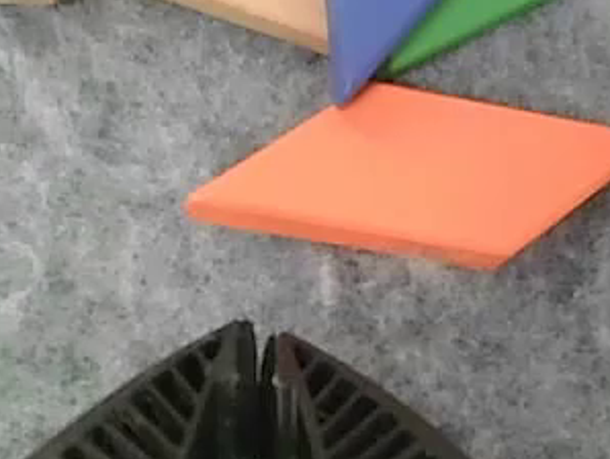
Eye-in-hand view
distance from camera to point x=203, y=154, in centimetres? 14.1
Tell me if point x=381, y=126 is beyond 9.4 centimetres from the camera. yep
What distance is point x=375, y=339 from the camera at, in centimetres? 14.2
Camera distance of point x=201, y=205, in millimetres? 137
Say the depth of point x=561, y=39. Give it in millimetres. 150
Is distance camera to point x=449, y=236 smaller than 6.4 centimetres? nope
